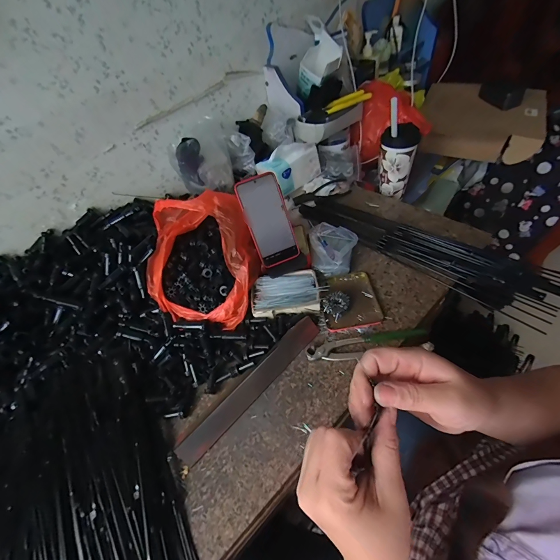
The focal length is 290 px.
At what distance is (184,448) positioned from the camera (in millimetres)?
417

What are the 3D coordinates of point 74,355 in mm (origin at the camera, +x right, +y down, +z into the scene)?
(-362, 133, 509)

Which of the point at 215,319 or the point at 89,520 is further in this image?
the point at 215,319

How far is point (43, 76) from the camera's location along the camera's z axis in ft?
1.684

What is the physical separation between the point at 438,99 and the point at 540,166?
425 mm

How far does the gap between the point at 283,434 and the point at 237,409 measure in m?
0.080

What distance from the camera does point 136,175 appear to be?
689 millimetres

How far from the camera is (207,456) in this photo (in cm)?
42.2

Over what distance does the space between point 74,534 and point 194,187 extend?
0.639m

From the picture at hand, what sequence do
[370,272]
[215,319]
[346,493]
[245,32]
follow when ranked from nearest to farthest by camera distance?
[346,493]
[215,319]
[370,272]
[245,32]

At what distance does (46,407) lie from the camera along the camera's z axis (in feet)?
1.479

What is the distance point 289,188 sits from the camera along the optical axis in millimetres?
728

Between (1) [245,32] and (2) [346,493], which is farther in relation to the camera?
(1) [245,32]

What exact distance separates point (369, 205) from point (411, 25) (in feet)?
2.363

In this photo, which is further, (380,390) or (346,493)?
(380,390)

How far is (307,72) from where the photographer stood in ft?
2.587

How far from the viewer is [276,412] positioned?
44.3 centimetres

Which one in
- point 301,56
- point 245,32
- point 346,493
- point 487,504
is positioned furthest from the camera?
point 301,56

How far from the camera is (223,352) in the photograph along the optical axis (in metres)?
0.509

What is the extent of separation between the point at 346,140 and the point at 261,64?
30.4 cm

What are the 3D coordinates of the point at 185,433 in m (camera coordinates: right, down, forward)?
(-0.145, 0.236, 0.444)

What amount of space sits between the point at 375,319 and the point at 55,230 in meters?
0.699

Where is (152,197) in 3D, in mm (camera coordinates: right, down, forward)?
(-323, -209, 730)
